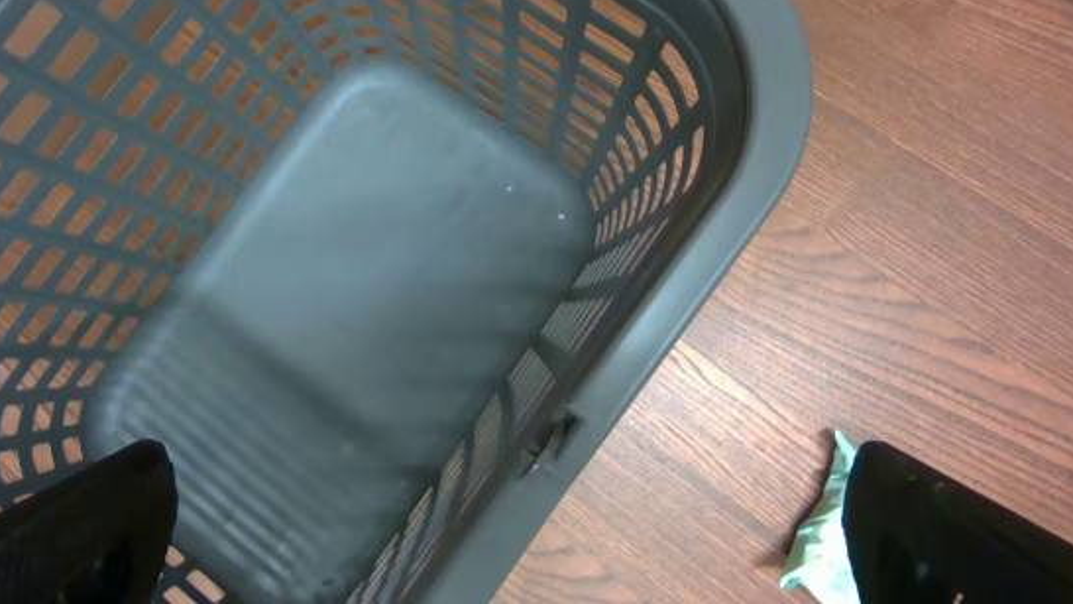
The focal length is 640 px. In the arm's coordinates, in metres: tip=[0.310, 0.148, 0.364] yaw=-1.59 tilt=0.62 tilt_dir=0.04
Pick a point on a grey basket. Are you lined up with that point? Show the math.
Grey basket: at (419, 111)
Where the gripper would land, going straight down: (519, 381)
Offset right in the picture ≈ -0.074 m
Offset up in the picture ≈ 0.196 m
Picture right, in the arm's axes = (cos(yaw), sin(yaw)) = (cos(-1.59), sin(-1.59)) = (-0.019, -1.000)
Picture up, in the arm's axes = (-sin(yaw), cos(yaw)) = (1.000, -0.019)
Move = offset right · picture right + offset up · picture up = -0.074 · (-0.019, -1.000) + 0.196 · (1.000, -0.019) = (0.197, 0.070) m
Target = tip + move = (0.310, 0.148) + (0.197, 0.070) = (0.507, 0.218) m
Length of the move = √(0.197² + 0.070²) = 0.209 m
Lined up (within 0.02 m)? 0.209 ≥ 0.02, so no
